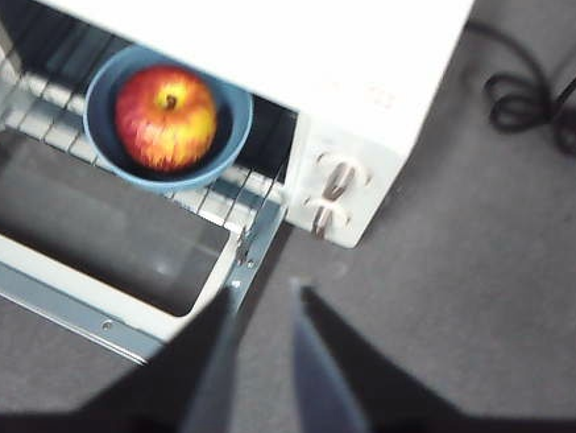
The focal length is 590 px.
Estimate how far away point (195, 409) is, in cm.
8.2
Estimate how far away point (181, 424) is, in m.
0.076
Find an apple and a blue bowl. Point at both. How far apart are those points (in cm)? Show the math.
Apple: pixel (166, 115), depth ≈ 41.1 cm
Blue bowl: pixel (233, 102), depth ≈ 45.5 cm
Offset across the image ≈ 4.7 cm
Depth offset = 45.5 - 41.1 = 4.4 cm
Straight-line distance = √(offset across the image² + depth offset²) = √(4.7² + 4.4²) = 6.4 cm
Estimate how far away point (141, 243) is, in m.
0.531
